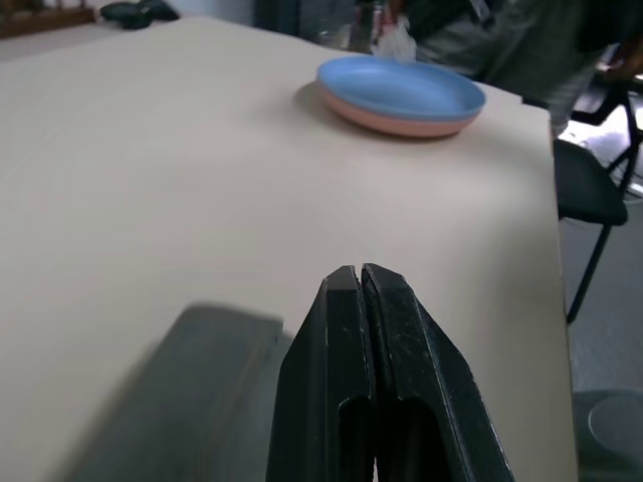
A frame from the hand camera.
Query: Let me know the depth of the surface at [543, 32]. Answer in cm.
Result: 87.5
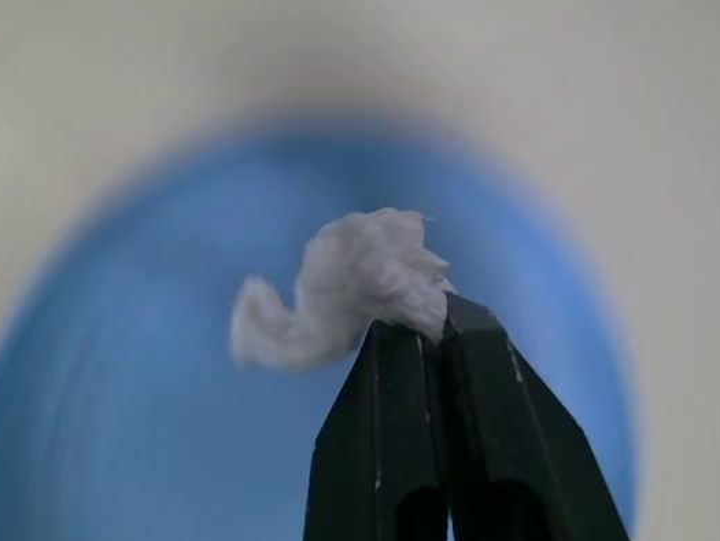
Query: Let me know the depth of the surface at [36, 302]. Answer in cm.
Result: 13.4
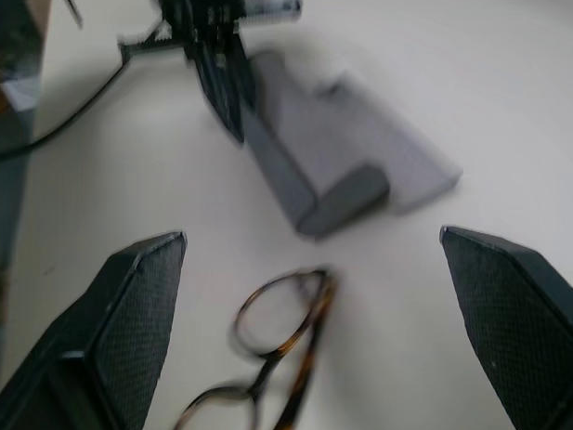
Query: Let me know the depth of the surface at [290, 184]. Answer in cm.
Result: 22.2
